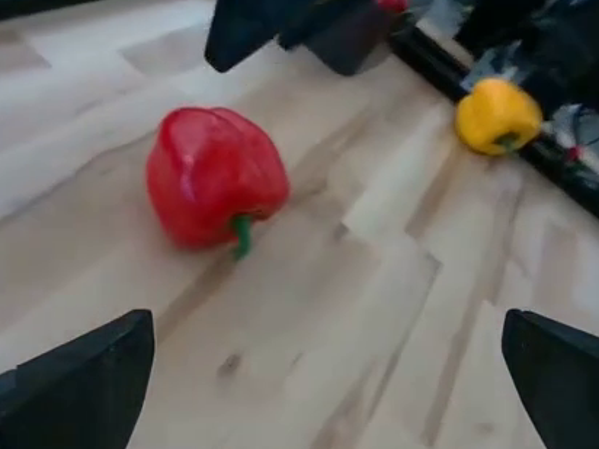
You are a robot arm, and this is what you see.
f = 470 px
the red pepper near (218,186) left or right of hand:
left
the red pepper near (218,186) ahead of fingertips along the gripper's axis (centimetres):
14.5
